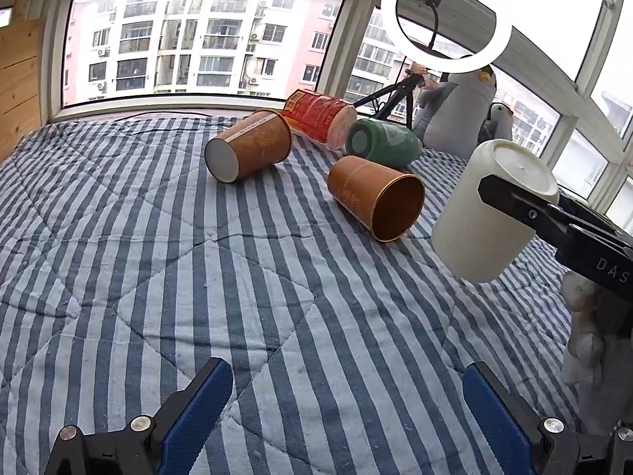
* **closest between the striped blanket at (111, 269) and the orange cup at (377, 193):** striped blanket
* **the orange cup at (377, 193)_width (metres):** 0.06
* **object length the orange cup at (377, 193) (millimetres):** 103
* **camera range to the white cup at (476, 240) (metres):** 0.20
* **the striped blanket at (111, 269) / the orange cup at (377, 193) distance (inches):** 9
